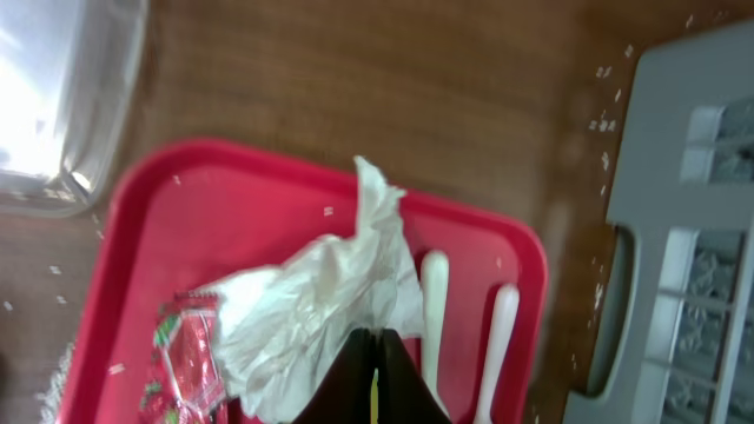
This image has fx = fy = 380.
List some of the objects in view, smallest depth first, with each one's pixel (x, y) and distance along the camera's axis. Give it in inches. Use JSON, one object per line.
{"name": "clear plastic container", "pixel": [68, 70], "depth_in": 8.1}
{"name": "red candy wrapper", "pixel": [184, 385], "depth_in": 8.5}
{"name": "red plastic tray", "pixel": [194, 213], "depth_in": 9.1}
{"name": "white plastic utensil handle", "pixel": [435, 266], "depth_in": 10.8}
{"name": "gray plastic crate", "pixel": [675, 343], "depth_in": 11.0}
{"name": "white plastic utensil handle", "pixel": [507, 302], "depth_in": 11.7}

